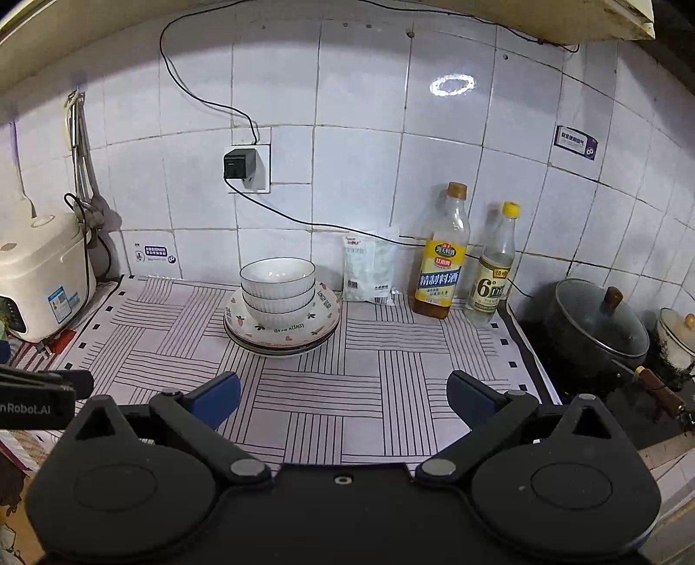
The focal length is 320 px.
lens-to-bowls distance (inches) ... 17.0
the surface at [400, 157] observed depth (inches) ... 19.8
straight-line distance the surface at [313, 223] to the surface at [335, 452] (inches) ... 15.4
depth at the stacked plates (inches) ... 18.6
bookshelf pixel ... Not in the image
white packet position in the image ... [368, 265]
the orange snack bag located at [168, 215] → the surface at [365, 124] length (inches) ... Not visible
